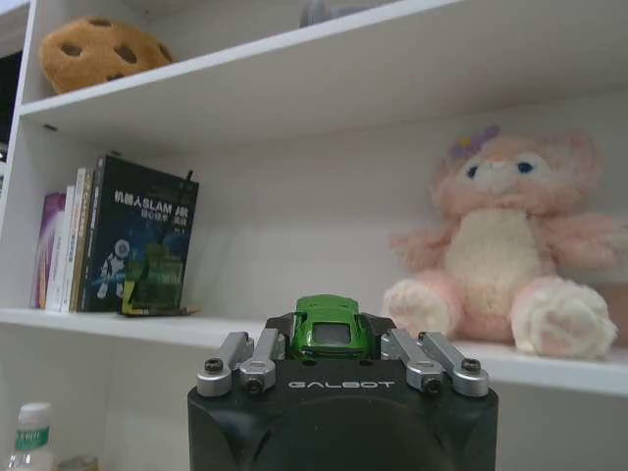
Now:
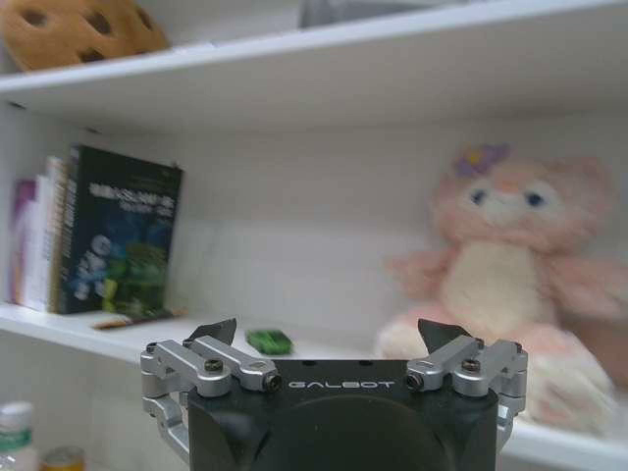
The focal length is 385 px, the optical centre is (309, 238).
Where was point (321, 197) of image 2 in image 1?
[327, 196]
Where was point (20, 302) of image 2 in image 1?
[43, 306]
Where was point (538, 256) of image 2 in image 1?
[533, 218]
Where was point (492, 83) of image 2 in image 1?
[476, 69]
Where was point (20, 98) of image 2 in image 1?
[53, 119]
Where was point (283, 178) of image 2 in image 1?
[291, 181]
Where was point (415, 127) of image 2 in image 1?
[412, 124]
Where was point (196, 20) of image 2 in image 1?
[210, 51]
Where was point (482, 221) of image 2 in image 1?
[478, 191]
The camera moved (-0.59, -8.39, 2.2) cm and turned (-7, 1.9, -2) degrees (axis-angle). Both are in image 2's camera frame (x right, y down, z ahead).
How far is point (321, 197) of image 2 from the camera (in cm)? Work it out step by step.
Match in image 1: (327, 196)
Lens distortion: small
Corrected for the turn = (327, 196) rotated by (7, -1.9, 2) degrees = (317, 148)
Shift in y = 148 - 197 = -49 px
Pixels from centre = 148 - 238 = -90 px
Depth = (focal length * move down - pixels from centre * move ahead) / shift = (385 * (-8.39) - (-90) * 2.2) / (-49) = (-3230.15 - (-198)) / (-49) = -3032.15 / (-49) = 61.9 cm
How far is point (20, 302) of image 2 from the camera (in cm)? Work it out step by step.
Match in image 1: (43, 306)
Lens distortion: small
Corrected for the turn = (43, 306) rotated by (7, -1.9, 2) degrees = (26, 250)
Shift in y = 250 - 302 = -52 px
Pixels from centre = 250 - 238 = 12 px
Depth = (focal length * move down - pixels from centre * move ahead) / shift = (385 * (-8.39) - 12 * 2.2) / (-52) = (-3230.15 - 26.4) / (-52) = -3256.55 / (-52) = 62.6 cm
